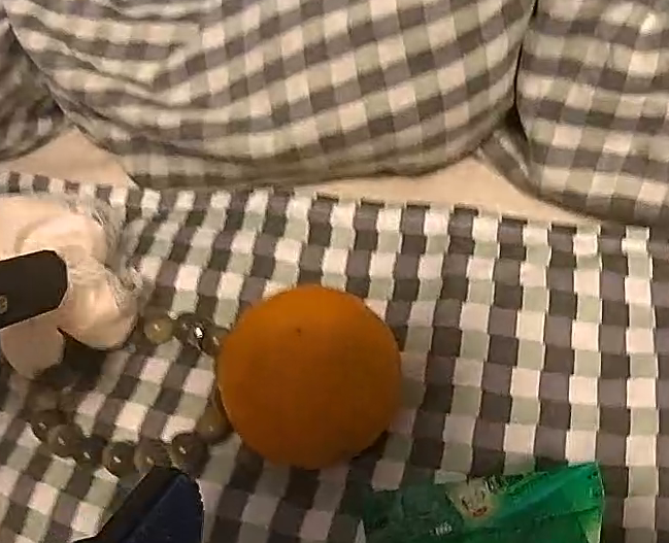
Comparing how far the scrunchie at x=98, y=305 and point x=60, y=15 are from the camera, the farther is point x=60, y=15.
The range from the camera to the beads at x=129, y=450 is 20.2 cm.
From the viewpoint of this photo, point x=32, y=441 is 20.9 cm away.
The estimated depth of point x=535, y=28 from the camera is 22.7 cm.
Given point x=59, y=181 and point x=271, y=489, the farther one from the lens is point x=59, y=181.
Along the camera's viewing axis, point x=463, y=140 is 25.7 cm out.
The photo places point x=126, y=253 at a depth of 26.2 cm.
